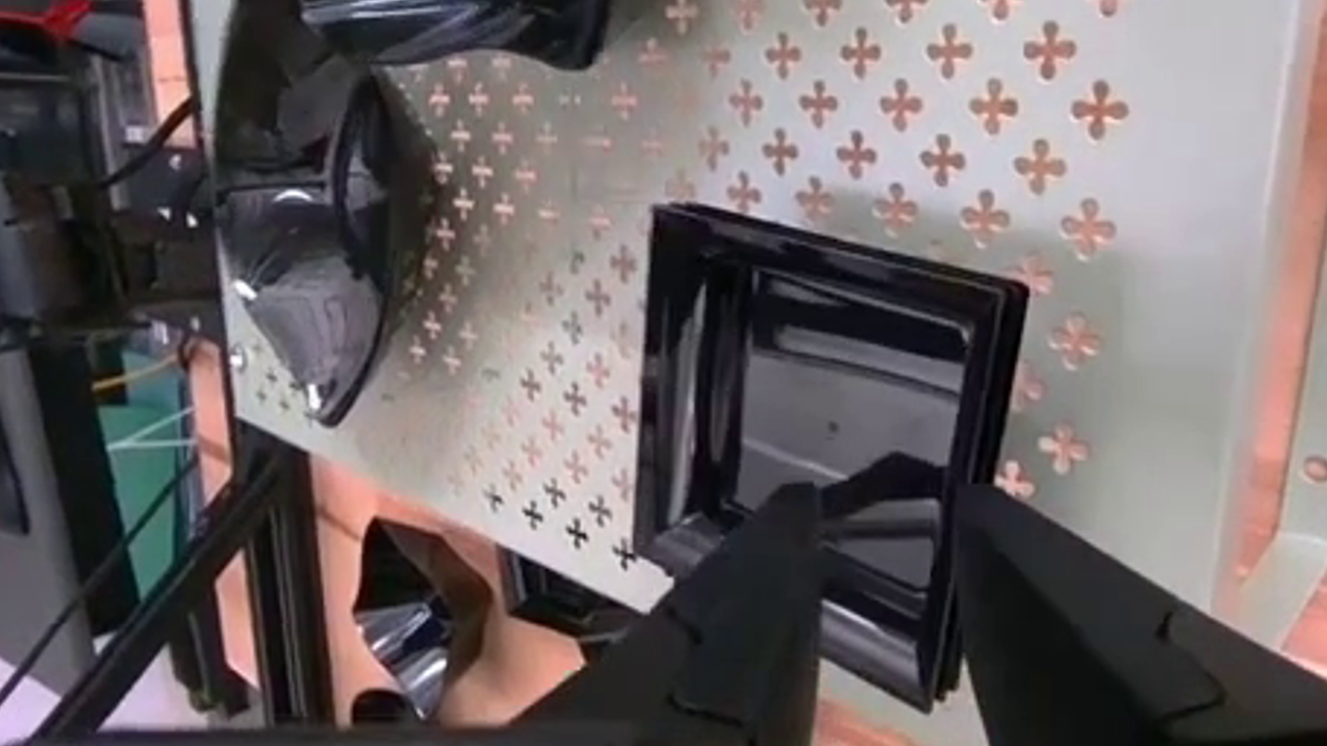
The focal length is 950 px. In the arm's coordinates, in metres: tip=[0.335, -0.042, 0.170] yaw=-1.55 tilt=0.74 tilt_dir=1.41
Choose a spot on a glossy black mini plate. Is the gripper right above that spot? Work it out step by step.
Glossy black mini plate: at (832, 345)
Spot straight below the gripper: (1064, 435)
Offset right in the image ≈ -0.029 m
Offset up in the image ≈ 0.013 m
Image right, in the arm's axes = (cos(yaw), sin(yaw)) = (cos(-1.55), sin(-1.55)) = (0.021, -1.000)
Image up, in the arm's axes = (-sin(yaw), cos(yaw)) = (1.000, 0.021)
Move = offset right × image right + offset up × image up = -0.029 × (0.021, -1.000) + 0.013 × (1.000, 0.021) = (0.012, 0.029) m
Target = tip + move = (0.335, -0.042) + (0.012, 0.029) = (0.347, -0.013) m
Length of the move = √(0.012² + 0.029²) = 0.031 m
Lined up (within 0.02 m)? 0.031 ≥ 0.02, so no
